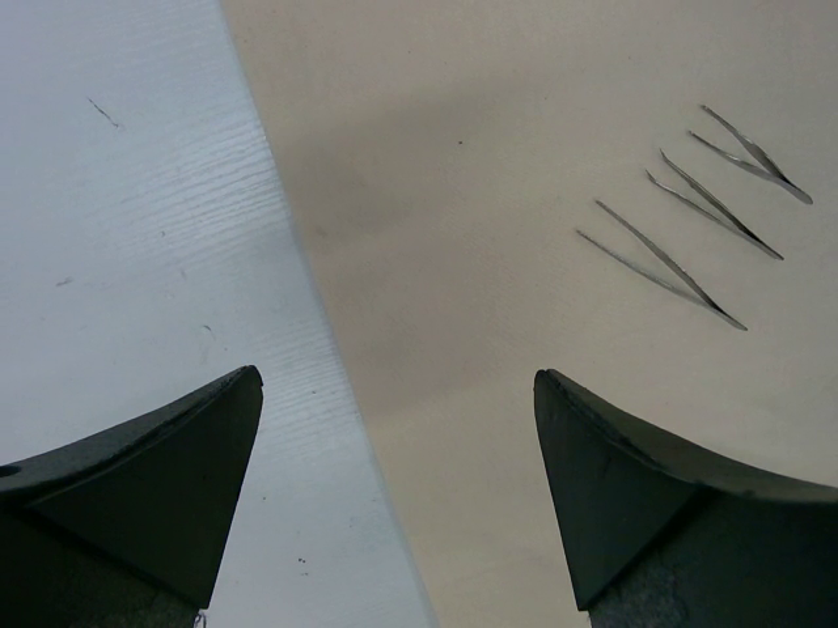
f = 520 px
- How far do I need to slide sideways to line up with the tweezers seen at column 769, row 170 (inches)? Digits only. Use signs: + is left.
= -8.6
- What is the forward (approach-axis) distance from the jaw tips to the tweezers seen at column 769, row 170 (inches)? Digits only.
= 7.4
